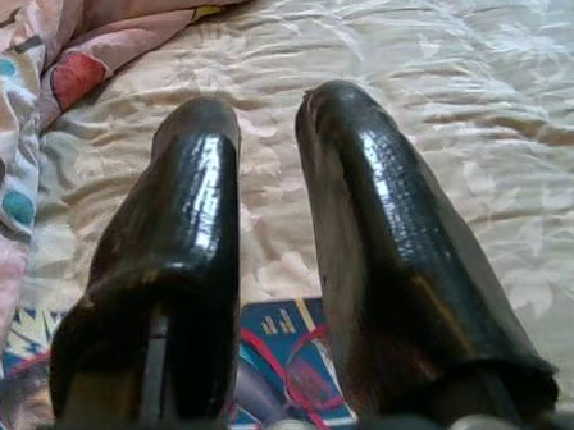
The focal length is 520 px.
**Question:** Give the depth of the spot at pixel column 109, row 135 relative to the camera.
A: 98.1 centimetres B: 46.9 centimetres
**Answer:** B

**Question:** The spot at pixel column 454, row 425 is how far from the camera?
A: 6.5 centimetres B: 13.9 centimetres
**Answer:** A

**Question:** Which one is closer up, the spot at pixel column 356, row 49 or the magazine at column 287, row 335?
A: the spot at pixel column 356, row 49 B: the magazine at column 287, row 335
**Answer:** B

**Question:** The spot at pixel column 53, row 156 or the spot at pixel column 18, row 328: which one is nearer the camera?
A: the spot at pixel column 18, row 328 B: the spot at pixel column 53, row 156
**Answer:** A

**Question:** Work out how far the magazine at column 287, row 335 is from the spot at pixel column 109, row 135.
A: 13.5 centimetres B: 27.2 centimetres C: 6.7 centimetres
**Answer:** B

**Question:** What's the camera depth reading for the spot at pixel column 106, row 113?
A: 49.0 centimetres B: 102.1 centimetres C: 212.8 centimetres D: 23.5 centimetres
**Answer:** A

